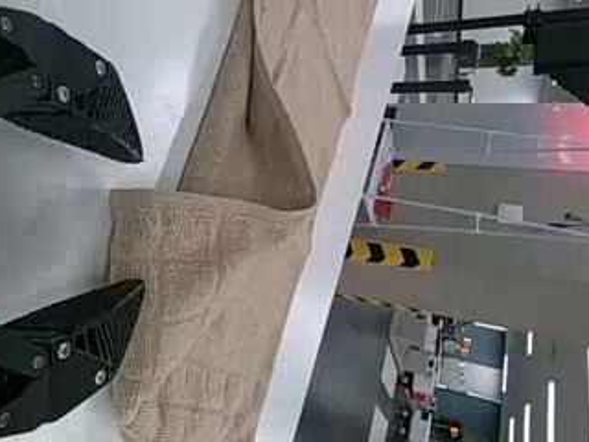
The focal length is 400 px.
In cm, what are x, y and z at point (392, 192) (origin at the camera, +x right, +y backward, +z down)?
(60.4, -247.6, -17.6)

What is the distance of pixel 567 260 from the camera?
77.12 inches

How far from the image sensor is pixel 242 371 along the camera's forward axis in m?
0.347

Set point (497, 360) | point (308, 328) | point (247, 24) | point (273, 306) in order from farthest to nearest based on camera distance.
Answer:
point (497, 360) > point (308, 328) > point (273, 306) > point (247, 24)

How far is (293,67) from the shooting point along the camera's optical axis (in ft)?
1.206

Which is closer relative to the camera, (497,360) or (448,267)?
(448,267)

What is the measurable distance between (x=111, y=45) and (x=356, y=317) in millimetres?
4292

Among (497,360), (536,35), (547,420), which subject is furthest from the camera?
(497,360)

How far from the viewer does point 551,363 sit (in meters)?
7.601

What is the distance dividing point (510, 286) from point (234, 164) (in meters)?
2.208

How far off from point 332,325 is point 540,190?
1964 mm

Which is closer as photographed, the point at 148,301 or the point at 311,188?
the point at 148,301

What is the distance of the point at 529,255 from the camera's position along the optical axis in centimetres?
202.9

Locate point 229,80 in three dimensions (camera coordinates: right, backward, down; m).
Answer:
(-0.045, -0.270, -0.096)

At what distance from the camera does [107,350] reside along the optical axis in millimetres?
163

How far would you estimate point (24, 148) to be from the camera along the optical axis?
168 mm

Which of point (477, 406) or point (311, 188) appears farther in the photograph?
point (477, 406)

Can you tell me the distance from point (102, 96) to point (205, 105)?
0.370ft

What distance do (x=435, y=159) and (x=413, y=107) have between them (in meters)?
0.504

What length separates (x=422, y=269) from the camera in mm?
2238

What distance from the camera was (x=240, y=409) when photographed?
13.63 inches

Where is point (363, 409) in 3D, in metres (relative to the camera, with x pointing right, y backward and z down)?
(0.881, -5.130, 2.418)

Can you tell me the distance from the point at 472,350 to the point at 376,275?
11.330 metres
